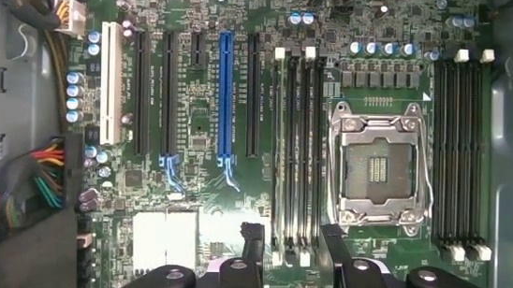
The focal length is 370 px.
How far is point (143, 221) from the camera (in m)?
0.266
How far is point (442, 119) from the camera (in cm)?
28.4
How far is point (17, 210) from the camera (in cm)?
20.4
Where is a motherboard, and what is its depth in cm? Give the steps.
Location: (285, 104)
Edge pixels: (86, 144), (489, 136)
Apparent size = √((489 - 86)² + (144 - 136)²) = 403 px
Physical size ≈ 30.7 cm
Depth = focal length × physical size / apparent size = 370 × 30.7 / 403 = 28.2 cm
